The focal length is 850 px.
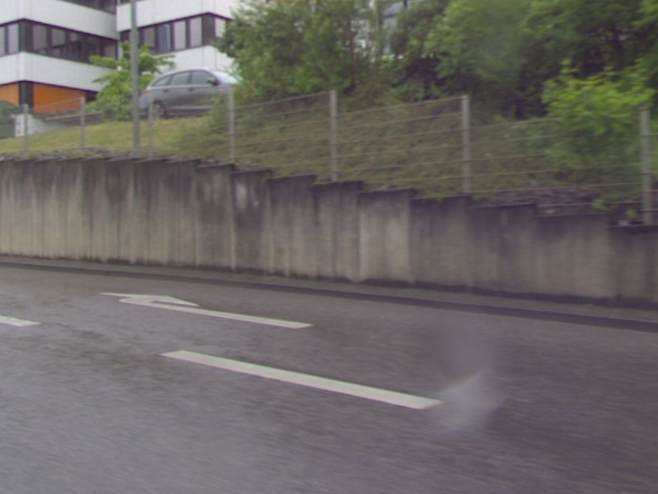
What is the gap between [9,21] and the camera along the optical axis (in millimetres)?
46285

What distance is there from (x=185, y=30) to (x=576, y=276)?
131 feet

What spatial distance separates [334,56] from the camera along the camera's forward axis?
16877 millimetres

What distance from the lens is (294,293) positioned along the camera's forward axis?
40.1ft

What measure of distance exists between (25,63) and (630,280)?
42784mm

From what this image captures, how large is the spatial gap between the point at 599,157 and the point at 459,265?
2.29 m

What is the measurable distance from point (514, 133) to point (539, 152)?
0.75 m

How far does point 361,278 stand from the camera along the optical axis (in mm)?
12056

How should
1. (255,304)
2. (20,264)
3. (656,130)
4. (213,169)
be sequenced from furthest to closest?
(20,264), (213,169), (255,304), (656,130)

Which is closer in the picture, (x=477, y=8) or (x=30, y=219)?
(x=477, y=8)

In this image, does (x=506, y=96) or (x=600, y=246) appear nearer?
(x=600, y=246)

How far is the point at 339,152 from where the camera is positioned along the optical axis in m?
13.5

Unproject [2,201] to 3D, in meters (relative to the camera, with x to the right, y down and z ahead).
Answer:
(-7.33, -1.04, 20.26)

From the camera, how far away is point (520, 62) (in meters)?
12.2

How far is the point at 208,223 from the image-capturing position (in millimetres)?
14602

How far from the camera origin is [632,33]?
13.6 metres

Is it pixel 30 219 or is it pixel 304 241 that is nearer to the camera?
pixel 304 241

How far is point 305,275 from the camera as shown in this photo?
507 inches

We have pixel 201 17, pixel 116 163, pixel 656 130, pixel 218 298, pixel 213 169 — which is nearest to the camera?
pixel 656 130

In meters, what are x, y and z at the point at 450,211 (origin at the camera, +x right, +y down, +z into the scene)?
(1.56, -0.43, 10.70)

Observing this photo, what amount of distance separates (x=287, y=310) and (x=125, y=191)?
4998 millimetres

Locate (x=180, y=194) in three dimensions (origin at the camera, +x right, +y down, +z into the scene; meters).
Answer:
(-2.55, -0.91, 15.22)

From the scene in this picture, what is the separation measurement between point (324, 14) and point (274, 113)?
214 cm
